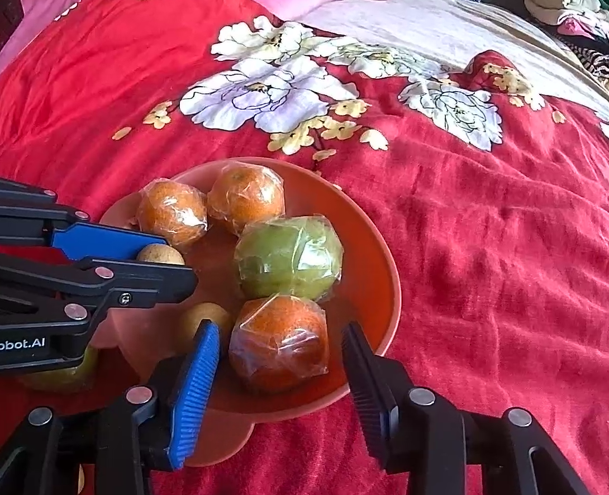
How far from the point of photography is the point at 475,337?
5.60 inches

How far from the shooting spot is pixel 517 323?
147 millimetres

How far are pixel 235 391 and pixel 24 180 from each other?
260 mm

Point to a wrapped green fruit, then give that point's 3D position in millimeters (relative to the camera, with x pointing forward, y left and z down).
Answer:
(289, 258), at (143, 6, 5)

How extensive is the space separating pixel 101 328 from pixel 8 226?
0.210ft

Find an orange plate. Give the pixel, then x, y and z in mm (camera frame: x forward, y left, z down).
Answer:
(373, 269), at (158, -32, 10)

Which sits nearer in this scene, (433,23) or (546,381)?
(546,381)

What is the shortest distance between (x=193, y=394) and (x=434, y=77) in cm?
40.9

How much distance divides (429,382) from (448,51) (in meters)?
0.561

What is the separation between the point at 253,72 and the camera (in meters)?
0.329

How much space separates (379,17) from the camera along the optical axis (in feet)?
1.991

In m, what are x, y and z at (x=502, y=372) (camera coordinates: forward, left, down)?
(0.134, -0.094, 0.058)

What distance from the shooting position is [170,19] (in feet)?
1.040

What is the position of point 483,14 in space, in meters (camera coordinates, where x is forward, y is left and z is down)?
(0.805, -0.593, -0.741)

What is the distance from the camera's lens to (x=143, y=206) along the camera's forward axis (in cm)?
16.6

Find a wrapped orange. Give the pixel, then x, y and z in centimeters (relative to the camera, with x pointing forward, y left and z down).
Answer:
(278, 344), at (11.9, 0.9, 3.5)

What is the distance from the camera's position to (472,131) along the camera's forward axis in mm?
264

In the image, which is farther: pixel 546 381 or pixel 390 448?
pixel 546 381

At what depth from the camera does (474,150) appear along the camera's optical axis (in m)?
0.238

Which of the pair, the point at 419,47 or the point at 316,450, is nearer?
the point at 316,450
